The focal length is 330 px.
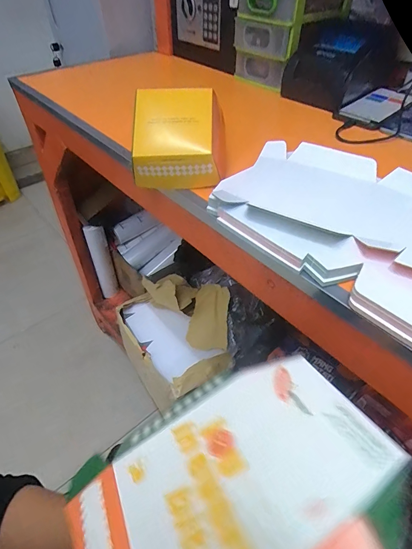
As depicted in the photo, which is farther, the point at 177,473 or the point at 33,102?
the point at 33,102

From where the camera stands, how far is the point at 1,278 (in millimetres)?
1731

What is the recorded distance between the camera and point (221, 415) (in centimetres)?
21.9

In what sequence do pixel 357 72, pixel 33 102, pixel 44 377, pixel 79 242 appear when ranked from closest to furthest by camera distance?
pixel 357 72 → pixel 33 102 → pixel 79 242 → pixel 44 377

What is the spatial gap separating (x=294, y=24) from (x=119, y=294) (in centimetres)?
94.0

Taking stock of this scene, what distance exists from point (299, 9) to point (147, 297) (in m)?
0.740

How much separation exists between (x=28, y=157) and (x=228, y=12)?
7.108 feet

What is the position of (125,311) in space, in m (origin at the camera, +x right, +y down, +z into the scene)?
(-0.229, 0.106, 0.944)

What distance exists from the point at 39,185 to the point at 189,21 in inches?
71.71

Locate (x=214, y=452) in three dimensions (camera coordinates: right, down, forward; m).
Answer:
(0.005, 0.108, 0.200)

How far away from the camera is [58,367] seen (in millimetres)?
1256

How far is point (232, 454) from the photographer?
195 mm

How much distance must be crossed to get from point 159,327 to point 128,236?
1.193 ft

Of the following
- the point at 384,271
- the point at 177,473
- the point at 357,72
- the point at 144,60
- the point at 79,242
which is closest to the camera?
the point at 177,473

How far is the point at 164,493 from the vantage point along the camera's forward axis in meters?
0.192

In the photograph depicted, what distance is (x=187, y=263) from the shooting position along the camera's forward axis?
1.028 meters

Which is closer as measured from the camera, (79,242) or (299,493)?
(299,493)

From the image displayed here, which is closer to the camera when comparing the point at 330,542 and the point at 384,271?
the point at 330,542

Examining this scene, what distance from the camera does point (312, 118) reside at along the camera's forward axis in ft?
1.922

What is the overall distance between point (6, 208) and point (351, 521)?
2415 mm

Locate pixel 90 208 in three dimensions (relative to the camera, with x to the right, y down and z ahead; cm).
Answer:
(-36.2, -20.7, 103.3)

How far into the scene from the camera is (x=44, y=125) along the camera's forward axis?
0.676 m

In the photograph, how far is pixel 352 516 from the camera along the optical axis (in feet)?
0.495
